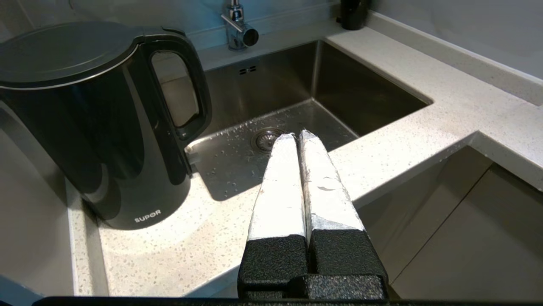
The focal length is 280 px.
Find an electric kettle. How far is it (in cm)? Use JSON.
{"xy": [93, 128], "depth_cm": 26.4}
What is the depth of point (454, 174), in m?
0.615
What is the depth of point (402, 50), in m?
0.742
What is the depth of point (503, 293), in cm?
64.6
